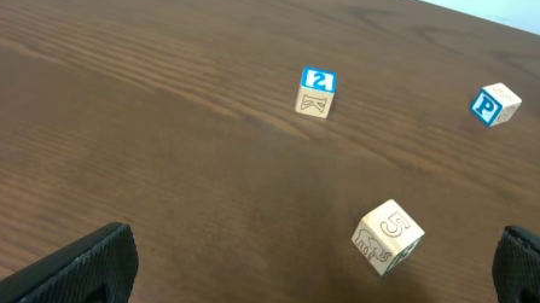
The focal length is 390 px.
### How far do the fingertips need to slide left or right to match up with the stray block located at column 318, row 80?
Right: 0.005 meters.

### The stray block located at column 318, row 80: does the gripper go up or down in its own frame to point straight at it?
Down.

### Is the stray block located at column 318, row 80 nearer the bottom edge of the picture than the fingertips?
No.

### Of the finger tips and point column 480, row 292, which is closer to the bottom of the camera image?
Point column 480, row 292.

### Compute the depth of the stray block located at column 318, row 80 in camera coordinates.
0.336 meters.

